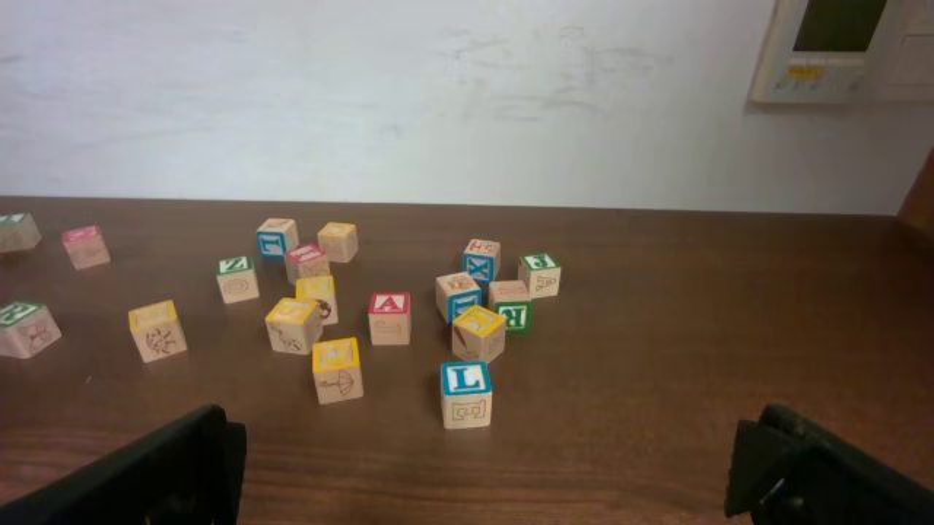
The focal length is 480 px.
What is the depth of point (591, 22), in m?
0.531
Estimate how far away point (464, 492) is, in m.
0.267
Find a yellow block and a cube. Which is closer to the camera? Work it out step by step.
Yellow block: pixel (336, 355), depth ≈ 32.2 cm
Cube: pixel (31, 333), depth ≈ 36.1 cm
Depths: 32.2 < 36.1
Closer: yellow block
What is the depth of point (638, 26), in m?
0.532
